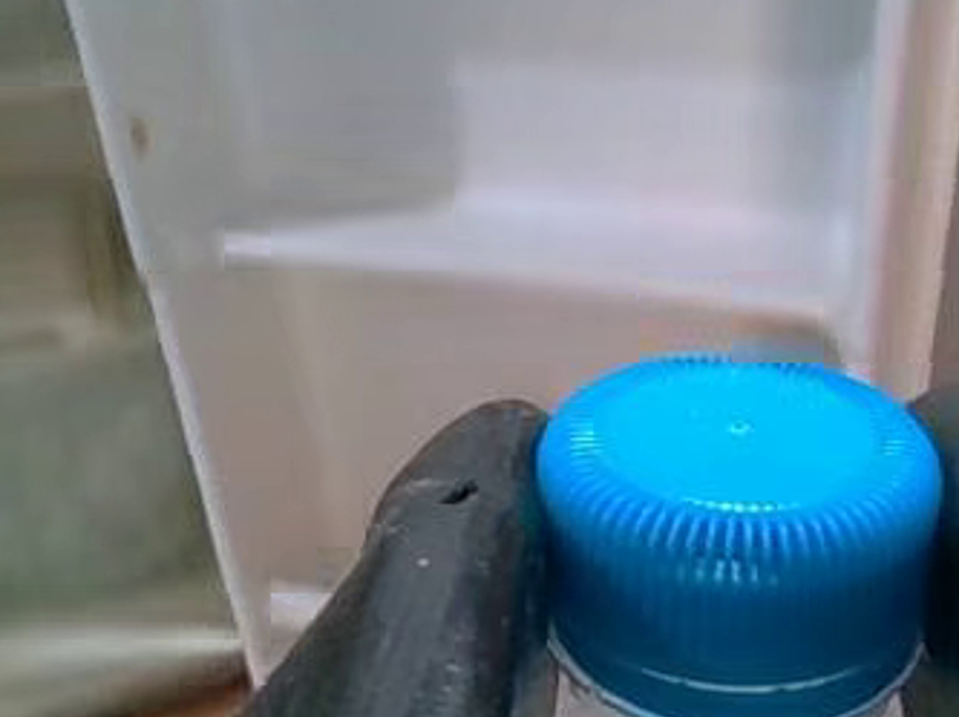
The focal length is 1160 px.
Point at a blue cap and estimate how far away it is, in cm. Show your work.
Location: (738, 511)
Edge pixels: (550, 533), (926, 562)
Apparent size = √((926 − 550)² + (562 − 533)²) = 377 px
Physical size ≈ 2.7 cm
Depth = focal length × physical size / apparent size = 1160 × 2.7 / 377 = 8.3 cm
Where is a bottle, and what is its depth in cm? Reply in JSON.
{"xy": [776, 568], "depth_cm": 7.6}
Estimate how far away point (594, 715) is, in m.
0.084
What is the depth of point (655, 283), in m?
0.509
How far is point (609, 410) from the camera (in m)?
0.091
